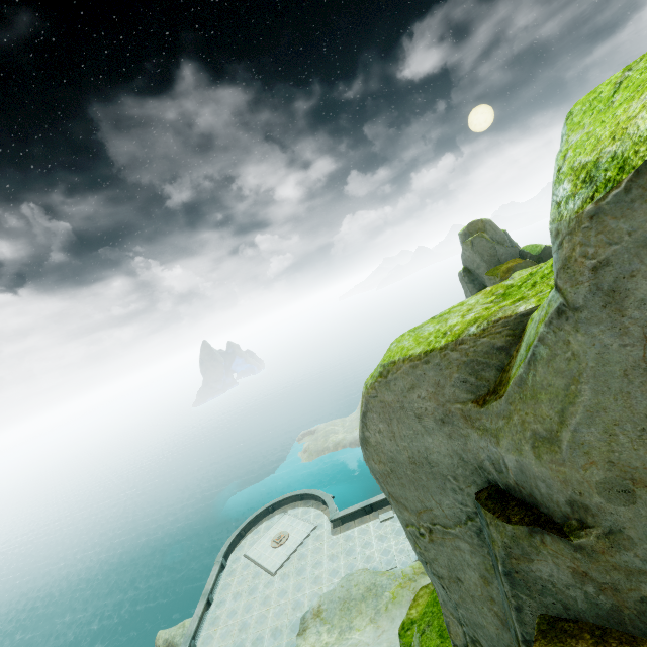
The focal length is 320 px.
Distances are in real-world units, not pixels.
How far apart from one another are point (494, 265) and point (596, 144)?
2336 cm

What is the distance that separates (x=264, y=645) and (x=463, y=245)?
3139cm

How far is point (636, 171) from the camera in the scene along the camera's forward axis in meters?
1.32

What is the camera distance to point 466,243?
2333 centimetres

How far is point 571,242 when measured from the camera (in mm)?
1541

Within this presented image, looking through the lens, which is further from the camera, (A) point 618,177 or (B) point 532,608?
(B) point 532,608

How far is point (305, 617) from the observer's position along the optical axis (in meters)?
22.8

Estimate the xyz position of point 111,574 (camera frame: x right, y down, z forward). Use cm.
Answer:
(-5004, 5936, 7644)

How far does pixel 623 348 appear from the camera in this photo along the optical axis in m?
1.45

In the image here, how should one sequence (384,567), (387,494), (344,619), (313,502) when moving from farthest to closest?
1. (313,502)
2. (384,567)
3. (344,619)
4. (387,494)

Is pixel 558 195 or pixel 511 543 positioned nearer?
pixel 558 195

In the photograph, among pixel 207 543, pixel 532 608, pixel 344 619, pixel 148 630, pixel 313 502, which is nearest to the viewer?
pixel 532 608

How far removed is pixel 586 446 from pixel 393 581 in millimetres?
26949

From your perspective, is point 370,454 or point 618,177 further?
point 370,454

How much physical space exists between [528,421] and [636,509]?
54 centimetres

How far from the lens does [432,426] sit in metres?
2.69

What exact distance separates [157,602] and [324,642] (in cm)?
5538

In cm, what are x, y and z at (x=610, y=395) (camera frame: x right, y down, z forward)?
(133, 33, 150)

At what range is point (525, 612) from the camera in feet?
6.50

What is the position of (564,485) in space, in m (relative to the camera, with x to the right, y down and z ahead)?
(1.26, 0.85, 1.69)

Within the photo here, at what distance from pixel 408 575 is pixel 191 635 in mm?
17289

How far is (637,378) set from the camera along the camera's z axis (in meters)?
1.43

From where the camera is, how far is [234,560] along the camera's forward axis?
105 feet
